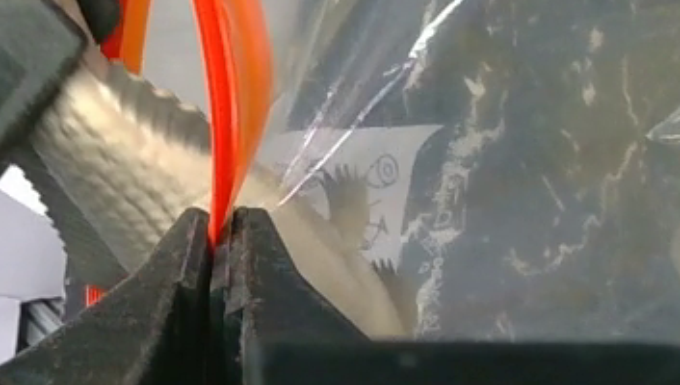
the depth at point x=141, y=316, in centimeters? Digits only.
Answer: 9.5
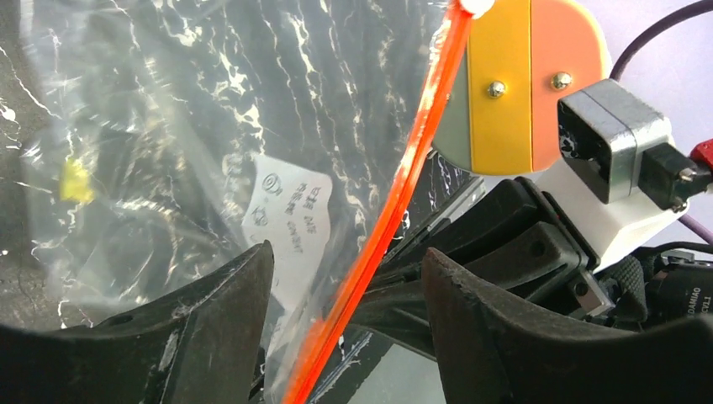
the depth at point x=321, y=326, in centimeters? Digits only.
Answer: 18.9
